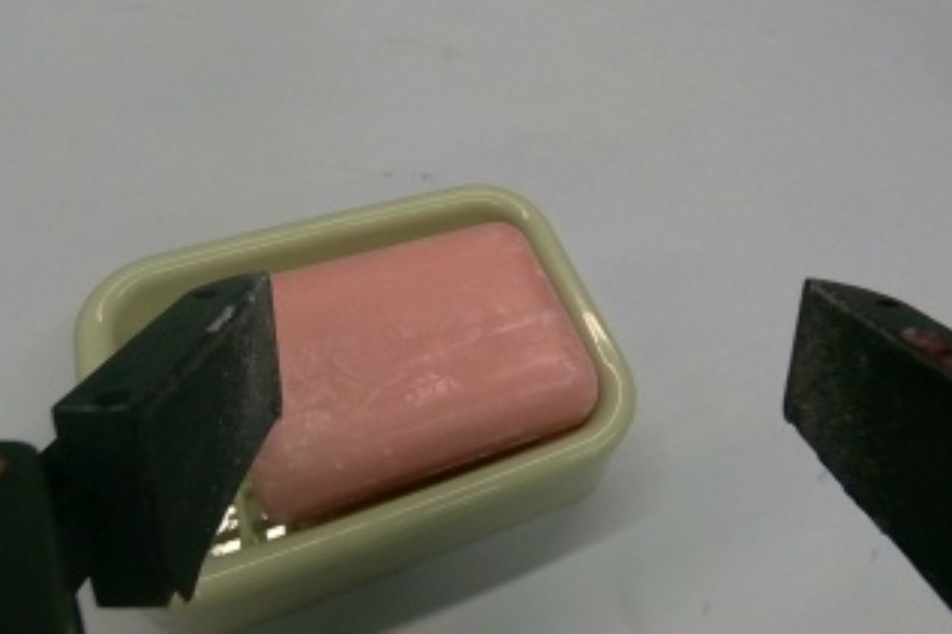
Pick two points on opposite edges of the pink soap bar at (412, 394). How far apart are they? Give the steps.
Real span: about 5.2 cm
Edge pixels: (366, 254), (439, 474)
Apparent span = sqrt((439 - 366)^2 + (474 - 254)^2) = 232 px
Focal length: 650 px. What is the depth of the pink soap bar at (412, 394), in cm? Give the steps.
Depth = focal length * real span / apparent span = 650 * 5.2 / 232 = 14.6 cm
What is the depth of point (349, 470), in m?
0.130
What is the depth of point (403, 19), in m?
0.278
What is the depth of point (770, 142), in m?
0.260
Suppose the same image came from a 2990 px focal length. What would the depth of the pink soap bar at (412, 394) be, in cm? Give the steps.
Depth = focal length * real span / apparent span = 2990 * 5.2 / 232 = 67.0 cm
